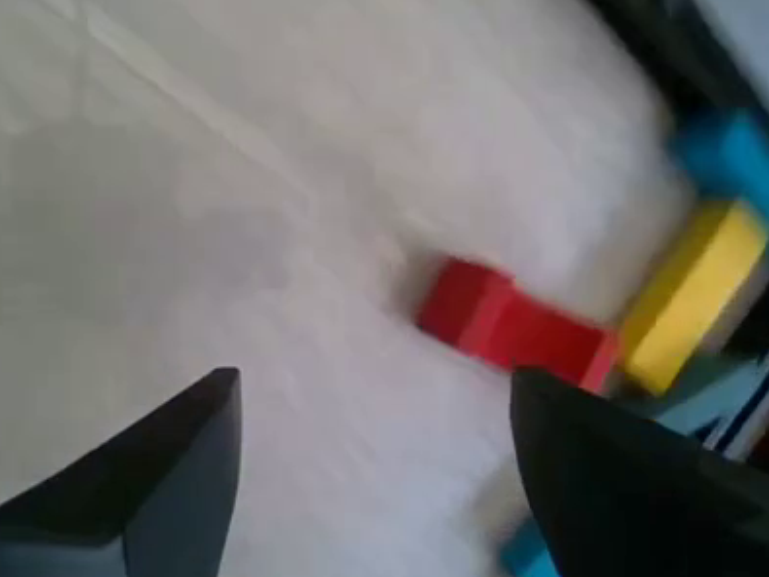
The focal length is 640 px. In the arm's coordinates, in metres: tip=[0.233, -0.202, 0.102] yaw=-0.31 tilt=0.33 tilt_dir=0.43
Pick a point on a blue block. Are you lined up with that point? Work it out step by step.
Blue block: pixel (734, 164)
Where the gripper would land: (263, 311)
Gap right in the picture ≈ 0.174 m
Gap up in the picture ≈ 0.051 m
Picture right, in the arm's axes = (cos(yaw), sin(yaw)) = (cos(-0.31), sin(-0.31)) = (0.952, -0.305)
Picture up, in the arm's axes = (-sin(yaw), cos(yaw)) = (0.305, 0.952)
Move = gap right · picture right + gap up · picture up = 0.174 · (0.952, -0.305) + 0.051 · (0.305, 0.952) = (0.181, -0.005) m
New position = tip + move = (0.233, -0.202) + (0.181, -0.005) = (0.414, -0.207) m
Length of the move = √(0.181² + (-0.005)²) = 0.181 m
Lined up (within 0.02 m)? 0.181 ≥ 0.02, so no
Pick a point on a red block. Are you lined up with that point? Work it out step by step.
Red block: pixel (479, 314)
Where the gripper would land: (263, 311)
Gap right in the picture ≈ 0.068 m
Gap up in the picture ≈ 0.000 m
Picture right, in the arm's axes = (cos(yaw), sin(yaw)) = (cos(-0.31), sin(-0.31)) = (0.952, -0.305)
Picture up, in the arm's axes = (-sin(yaw), cos(yaw)) = (0.305, 0.952)
Move = gap right · picture right + gap up · picture up = 0.068 · (0.952, -0.305) + 0.000 · (0.305, 0.952) = (0.065, -0.021) m
New position = tip + move = (0.233, -0.202) + (0.065, -0.021) = (0.298, -0.223) m
Length of the move = √(0.065² + (-0.021)²) = 0.068 m
Lined up (within 0.02 m)? 0.068 ≥ 0.02, so no
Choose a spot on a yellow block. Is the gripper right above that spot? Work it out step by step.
Yellow block: pixel (684, 301)
Where the gripper would land: (263, 311)
Gap right in the picture ≈ 0.168 m
Gap up in the picture ≈ -0.001 m
Picture right, in the arm's axes = (cos(yaw), sin(yaw)) = (cos(-0.31), sin(-0.31)) = (0.952, -0.305)
Picture up, in the arm's axes = (-sin(yaw), cos(yaw)) = (0.305, 0.952)
Move = gap right · picture right + gap up · picture up = 0.168 · (0.952, -0.305) + (-0.001) · (0.305, 0.952) = (0.160, -0.052) m
New position = tip + move = (0.233, -0.202) + (0.160, -0.052) = (0.393, -0.254) m
Length of the move = √(0.160² + (-0.052)²) = 0.168 m
Lined up (within 0.02 m)? 0.168 ≥ 0.02, so no
